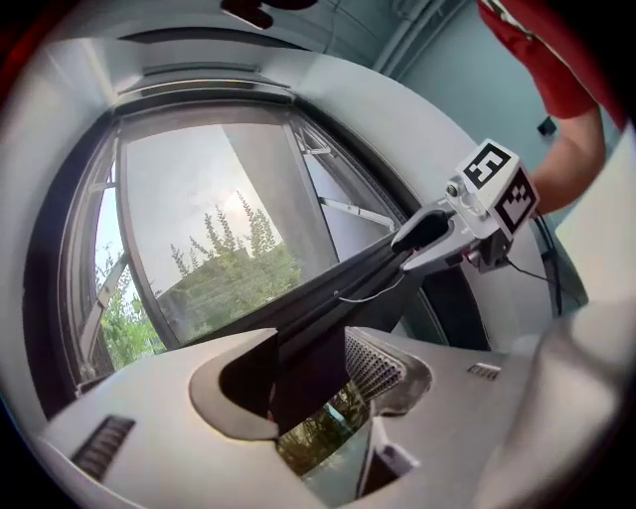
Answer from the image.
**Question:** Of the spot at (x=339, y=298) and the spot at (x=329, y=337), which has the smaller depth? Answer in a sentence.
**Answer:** Of the spot at (x=339, y=298) and the spot at (x=329, y=337), nearest the camera position is the spot at (x=329, y=337).

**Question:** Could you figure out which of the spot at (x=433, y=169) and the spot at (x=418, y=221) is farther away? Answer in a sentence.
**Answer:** Between the spot at (x=433, y=169) and the spot at (x=418, y=221), the object deeper in the scene is the spot at (x=433, y=169).

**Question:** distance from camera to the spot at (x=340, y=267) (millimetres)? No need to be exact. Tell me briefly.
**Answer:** The scene depth at the spot at (x=340, y=267) is 193 millimetres.

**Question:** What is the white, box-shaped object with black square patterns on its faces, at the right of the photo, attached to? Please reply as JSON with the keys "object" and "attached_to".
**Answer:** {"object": "white block with black-and-white square markers", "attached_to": "a device with two grey, pincer-like jaws"}

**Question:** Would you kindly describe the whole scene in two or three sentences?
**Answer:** This is a wide, fisheye view of a dark-framed window that is tilted open, with green plants and a bright, cloudy sky outside. On the right, a person's arm with a red sleeve is beside a gripper-like device with grey jaws and a white block of black-and-white markers. Pale, smooth surfaces with dark openings fill the lower part of the view, and pipes run along the pale blue-green area at the top.

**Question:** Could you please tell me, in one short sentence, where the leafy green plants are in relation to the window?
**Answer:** The leafy green plants are outside, behind the window glass.

